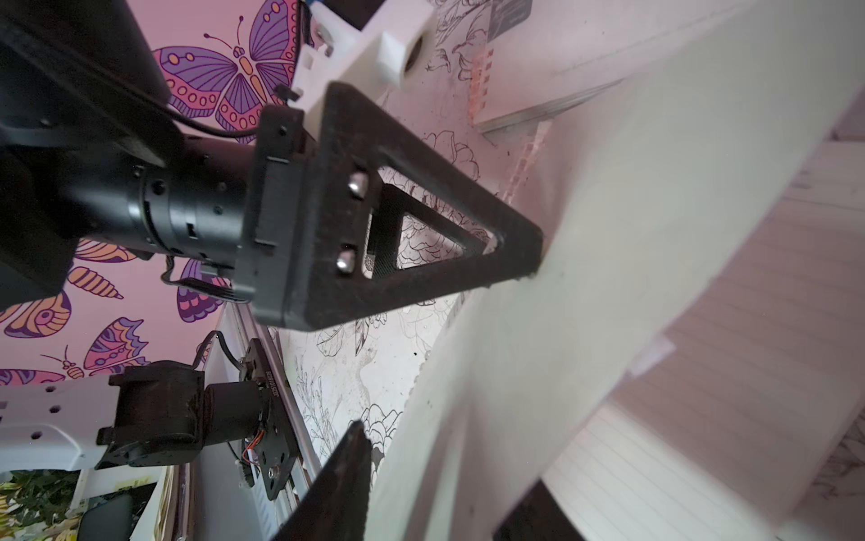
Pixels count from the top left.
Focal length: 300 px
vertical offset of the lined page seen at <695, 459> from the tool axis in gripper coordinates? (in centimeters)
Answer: Down 2.9cm.
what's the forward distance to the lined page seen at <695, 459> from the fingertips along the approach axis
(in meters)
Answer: 0.013m.
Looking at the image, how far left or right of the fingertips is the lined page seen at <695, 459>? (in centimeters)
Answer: Right 10.6cm.
